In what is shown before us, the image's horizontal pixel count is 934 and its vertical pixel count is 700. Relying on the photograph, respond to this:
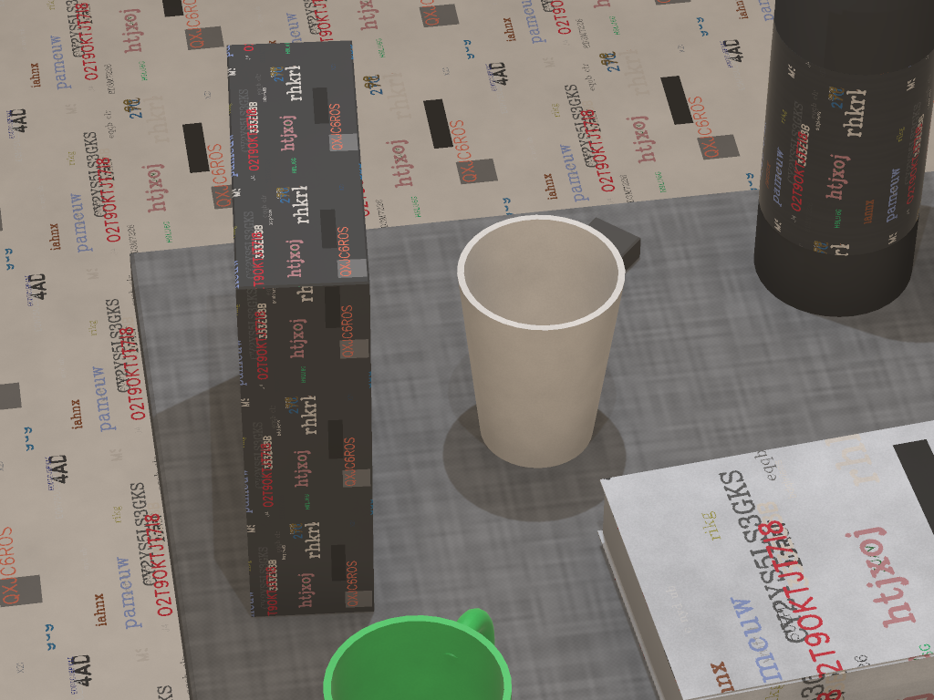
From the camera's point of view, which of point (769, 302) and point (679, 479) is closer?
point (679, 479)

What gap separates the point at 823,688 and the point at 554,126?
1299 mm

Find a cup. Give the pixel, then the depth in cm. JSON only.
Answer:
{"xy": [539, 364], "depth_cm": 166.0}

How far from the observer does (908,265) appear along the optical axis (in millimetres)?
1793

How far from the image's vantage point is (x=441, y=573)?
1.672 meters

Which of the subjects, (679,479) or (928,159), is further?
(928,159)

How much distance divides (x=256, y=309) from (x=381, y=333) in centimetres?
26.2

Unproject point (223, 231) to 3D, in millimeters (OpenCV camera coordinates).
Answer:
(-177, -87, 2766)

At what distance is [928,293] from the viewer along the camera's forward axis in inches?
70.96

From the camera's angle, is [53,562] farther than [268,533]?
Yes

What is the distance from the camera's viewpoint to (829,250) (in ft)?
5.778

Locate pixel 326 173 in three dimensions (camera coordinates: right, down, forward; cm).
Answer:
(-5.8, -7.3, 156.2)

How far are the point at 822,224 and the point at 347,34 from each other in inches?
47.90

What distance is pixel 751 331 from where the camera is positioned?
178.3 cm

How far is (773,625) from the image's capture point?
63.25 inches

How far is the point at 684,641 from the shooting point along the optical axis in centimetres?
160.0

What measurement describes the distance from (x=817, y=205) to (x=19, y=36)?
1.292 m

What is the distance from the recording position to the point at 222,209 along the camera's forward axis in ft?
9.128
